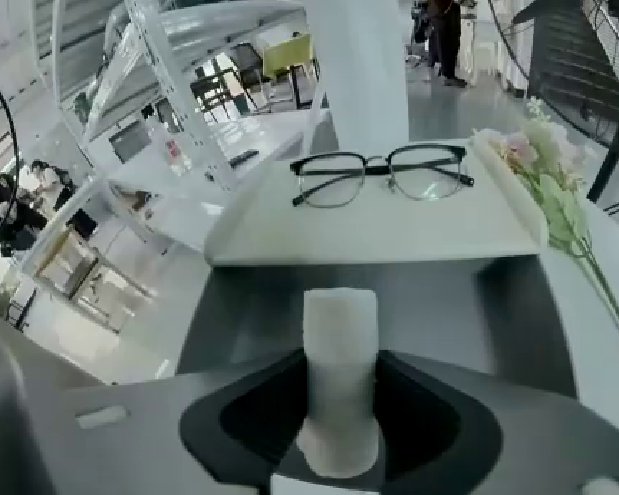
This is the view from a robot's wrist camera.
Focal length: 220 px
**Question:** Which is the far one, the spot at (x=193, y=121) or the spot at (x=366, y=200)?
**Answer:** the spot at (x=193, y=121)

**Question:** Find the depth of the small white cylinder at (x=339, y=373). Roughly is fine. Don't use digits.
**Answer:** nine centimetres

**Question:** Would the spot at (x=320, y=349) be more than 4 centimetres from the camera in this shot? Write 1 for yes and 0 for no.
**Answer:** 1

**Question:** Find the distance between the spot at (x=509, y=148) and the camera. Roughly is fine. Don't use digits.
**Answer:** seventeen centimetres

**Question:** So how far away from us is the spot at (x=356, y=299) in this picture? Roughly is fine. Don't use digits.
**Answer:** nine centimetres

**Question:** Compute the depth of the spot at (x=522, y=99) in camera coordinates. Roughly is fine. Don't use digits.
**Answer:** one hundred nineteen centimetres

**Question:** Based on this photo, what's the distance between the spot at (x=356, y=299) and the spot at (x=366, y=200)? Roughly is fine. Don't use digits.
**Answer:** eleven centimetres

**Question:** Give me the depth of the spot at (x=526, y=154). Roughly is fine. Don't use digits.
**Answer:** sixteen centimetres

